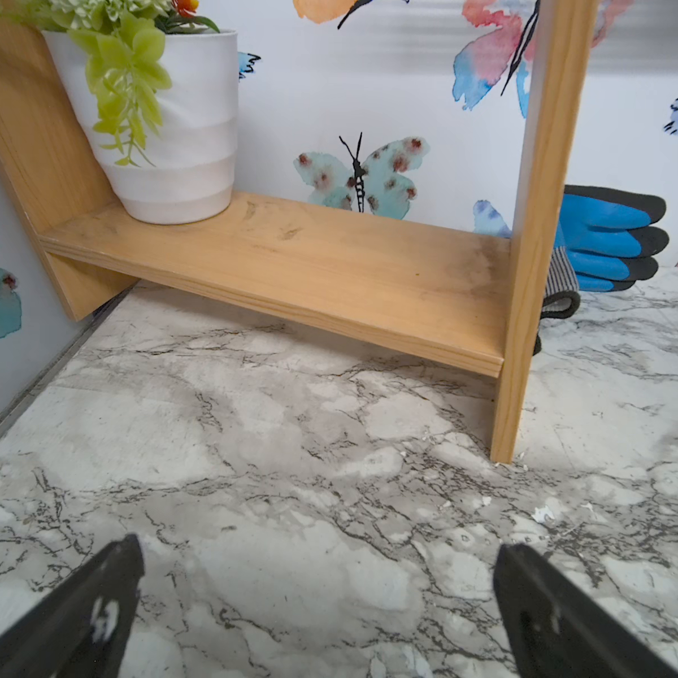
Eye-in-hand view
Give me the in-plane correction for aiming the gripper at the blue glove @ (609, 236).
a) 26.8 cm to the right, 1.5 cm up
b) 26.8 cm to the left, 1.5 cm up
-> a) 26.8 cm to the right, 1.5 cm up
Along the gripper's pointing direction, how far is the fingertip plane from the blue glove @ (609, 236)?
a) 6.1 cm
b) 13.3 cm
c) 28.8 cm
-> c) 28.8 cm
